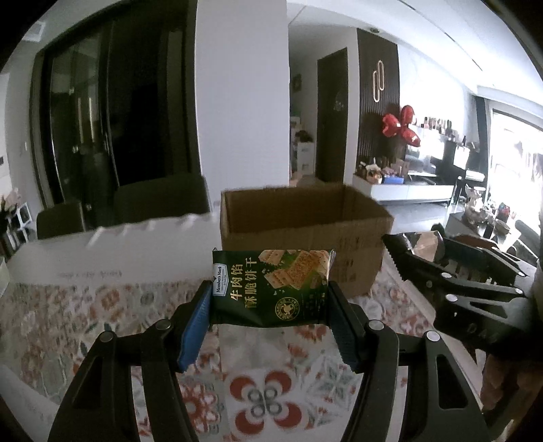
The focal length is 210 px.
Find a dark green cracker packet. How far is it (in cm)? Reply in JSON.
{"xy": [266, 287], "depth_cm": 11.3}
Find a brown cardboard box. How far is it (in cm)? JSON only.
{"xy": [334, 217], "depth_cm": 39.5}
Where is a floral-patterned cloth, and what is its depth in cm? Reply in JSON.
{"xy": [261, 384], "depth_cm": 20.6}
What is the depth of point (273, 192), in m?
0.349
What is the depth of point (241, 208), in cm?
35.3
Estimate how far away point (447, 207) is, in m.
2.503
